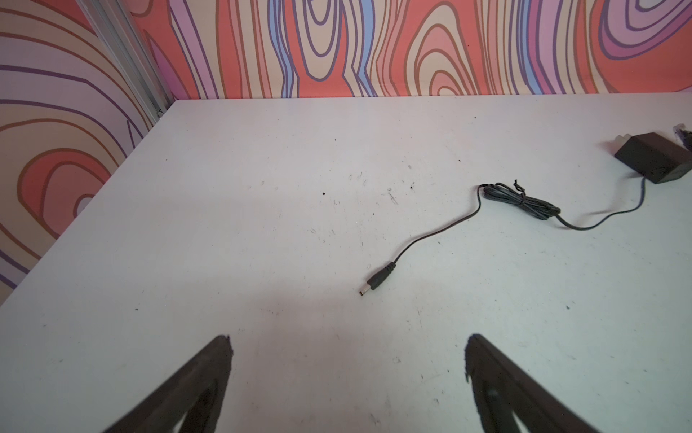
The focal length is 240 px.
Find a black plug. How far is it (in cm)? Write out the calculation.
Location: (380, 275)
Edges: (361, 295), (394, 262)
Size in pixels = sqrt((394 - 361)**2 + (295 - 262)**2) = 47 px
Real size ~ 3.6 cm
Distance from the camera = focal length * real size / size in pixels = 240 * 3.6 / 47 = 18.4 cm
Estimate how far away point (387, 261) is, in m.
0.202
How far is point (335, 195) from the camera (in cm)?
25.1
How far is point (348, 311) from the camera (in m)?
0.177
